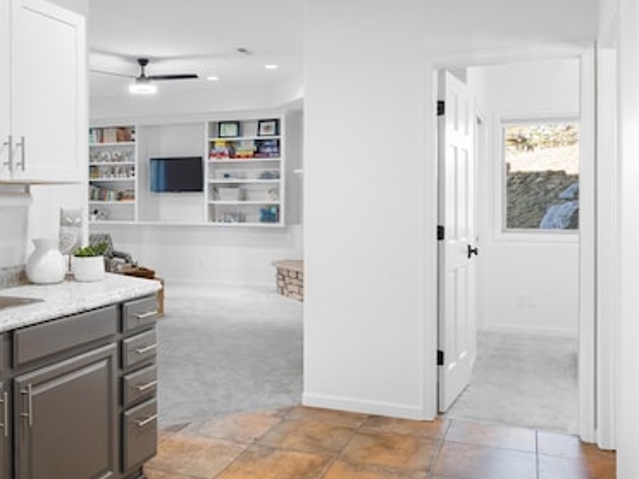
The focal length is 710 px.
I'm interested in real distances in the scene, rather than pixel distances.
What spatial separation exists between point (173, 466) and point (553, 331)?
4313 millimetres

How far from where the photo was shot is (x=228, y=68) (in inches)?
296

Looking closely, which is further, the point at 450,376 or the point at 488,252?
the point at 488,252

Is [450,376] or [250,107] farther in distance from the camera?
[250,107]

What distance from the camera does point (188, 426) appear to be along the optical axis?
12.5 feet

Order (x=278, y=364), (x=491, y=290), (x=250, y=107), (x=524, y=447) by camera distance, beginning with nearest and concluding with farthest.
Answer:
(x=524, y=447), (x=278, y=364), (x=491, y=290), (x=250, y=107)

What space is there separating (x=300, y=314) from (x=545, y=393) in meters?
3.16

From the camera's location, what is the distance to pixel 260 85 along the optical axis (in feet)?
28.5

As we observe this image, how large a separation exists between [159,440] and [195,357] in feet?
6.00

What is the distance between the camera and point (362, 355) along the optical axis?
415cm

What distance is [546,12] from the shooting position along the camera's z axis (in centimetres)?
376

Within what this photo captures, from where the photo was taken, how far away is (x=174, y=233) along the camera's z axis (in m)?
9.63

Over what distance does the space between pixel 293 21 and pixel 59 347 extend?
388cm

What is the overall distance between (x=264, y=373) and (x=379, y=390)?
3.78ft

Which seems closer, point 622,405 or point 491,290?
point 622,405

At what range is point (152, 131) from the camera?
31.4ft

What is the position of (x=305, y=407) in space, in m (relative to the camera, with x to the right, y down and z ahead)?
(-0.09, 0.99, 4.23)

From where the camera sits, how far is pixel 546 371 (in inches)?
206

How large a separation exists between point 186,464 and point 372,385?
1.27 m

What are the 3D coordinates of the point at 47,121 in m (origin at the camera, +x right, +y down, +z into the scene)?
(-1.11, -0.48, 2.77)

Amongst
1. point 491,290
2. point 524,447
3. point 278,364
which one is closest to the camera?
point 524,447

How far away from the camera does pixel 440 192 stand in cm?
411

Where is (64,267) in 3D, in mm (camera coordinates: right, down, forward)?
(-1127, 126, 3034)
